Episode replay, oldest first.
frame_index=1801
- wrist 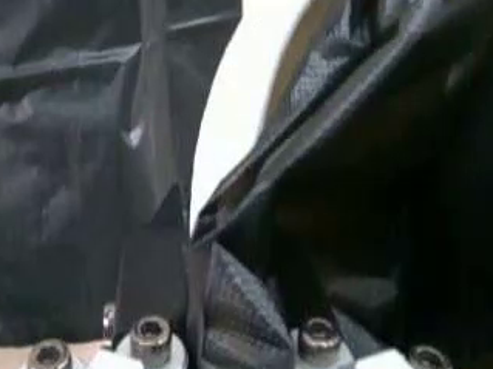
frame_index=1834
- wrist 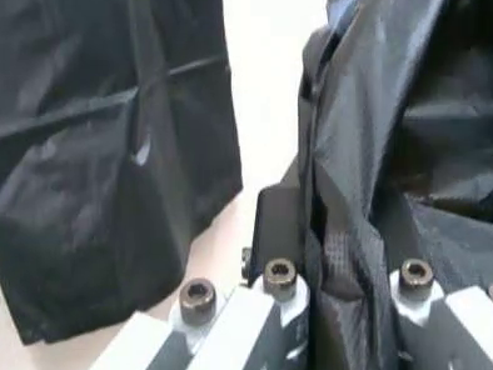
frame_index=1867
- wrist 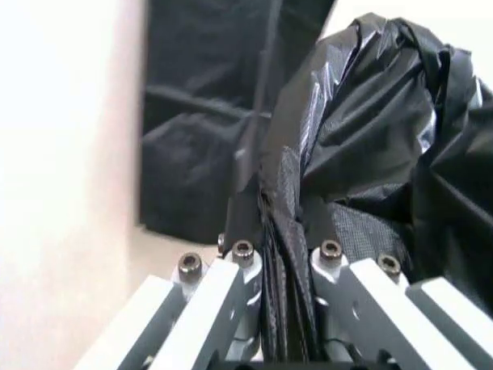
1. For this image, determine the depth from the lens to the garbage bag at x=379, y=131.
The garbage bag at x=379, y=131 appears at a camera distance of 14.4 centimeters.
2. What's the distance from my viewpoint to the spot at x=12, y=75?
The distance from the camera to the spot at x=12, y=75 is 27.1 centimeters.
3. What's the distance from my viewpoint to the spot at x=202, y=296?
From the lens, the spot at x=202, y=296 is about 7.3 centimeters away.
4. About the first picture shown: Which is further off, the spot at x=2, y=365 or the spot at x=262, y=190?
Measured from the camera, the farther of the spot at x=2, y=365 and the spot at x=262, y=190 is the spot at x=2, y=365.
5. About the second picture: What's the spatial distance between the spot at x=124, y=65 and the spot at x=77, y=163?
A string stretched from the spot at x=124, y=65 to the spot at x=77, y=163 would measure 6.7 centimeters.
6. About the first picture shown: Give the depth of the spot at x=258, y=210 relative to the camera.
The spot at x=258, y=210 is at a depth of 10.9 centimeters.
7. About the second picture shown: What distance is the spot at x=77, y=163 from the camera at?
From where the picture was taken, the spot at x=77, y=163 is about 32.0 centimeters away.
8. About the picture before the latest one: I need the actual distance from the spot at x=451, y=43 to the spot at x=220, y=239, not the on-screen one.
The actual distance between the spot at x=451, y=43 and the spot at x=220, y=239 is close to 43.9 centimeters.
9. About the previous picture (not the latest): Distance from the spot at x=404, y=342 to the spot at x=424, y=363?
The spot at x=424, y=363 and the spot at x=404, y=342 are 0.5 centimeters apart.
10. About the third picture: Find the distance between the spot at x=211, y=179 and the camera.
Along the camera's viewing axis, the spot at x=211, y=179 is 32.4 centimeters out.
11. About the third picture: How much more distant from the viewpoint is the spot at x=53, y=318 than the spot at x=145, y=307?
Along the optical axis, the spot at x=53, y=318 lies beyond the spot at x=145, y=307 by 31.9 centimeters.
